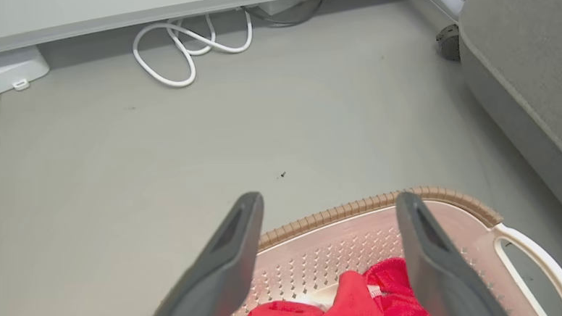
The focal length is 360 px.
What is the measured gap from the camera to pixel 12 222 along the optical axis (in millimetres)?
464

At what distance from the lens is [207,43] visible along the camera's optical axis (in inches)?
25.39

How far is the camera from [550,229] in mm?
421

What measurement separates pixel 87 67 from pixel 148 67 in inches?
3.79

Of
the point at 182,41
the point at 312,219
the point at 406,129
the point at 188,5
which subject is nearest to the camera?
the point at 312,219

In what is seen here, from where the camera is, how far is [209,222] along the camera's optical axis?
454 millimetres

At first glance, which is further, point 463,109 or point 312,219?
point 463,109

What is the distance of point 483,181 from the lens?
472 millimetres

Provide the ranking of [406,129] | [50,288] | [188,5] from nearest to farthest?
1. [50,288]
2. [406,129]
3. [188,5]

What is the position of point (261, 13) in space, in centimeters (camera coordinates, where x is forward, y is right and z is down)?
(68.8, -3.3, -26.9)

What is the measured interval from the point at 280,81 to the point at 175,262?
32.3 centimetres

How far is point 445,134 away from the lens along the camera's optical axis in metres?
0.53

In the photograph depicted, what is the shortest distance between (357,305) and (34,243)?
1.263 ft

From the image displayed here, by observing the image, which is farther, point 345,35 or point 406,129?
point 345,35

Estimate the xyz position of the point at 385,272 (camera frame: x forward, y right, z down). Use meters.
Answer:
(0.362, 0.112, 0.124)

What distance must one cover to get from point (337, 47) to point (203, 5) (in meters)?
0.23

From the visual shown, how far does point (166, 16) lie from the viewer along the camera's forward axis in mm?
591

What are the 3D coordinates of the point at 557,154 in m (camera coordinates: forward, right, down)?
(0.364, 0.321, -0.005)

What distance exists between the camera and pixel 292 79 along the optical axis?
0.60m

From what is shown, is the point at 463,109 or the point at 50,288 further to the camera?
the point at 463,109

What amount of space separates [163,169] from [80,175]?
10.3 cm

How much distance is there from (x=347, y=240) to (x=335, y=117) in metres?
0.27

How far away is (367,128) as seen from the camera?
536 millimetres
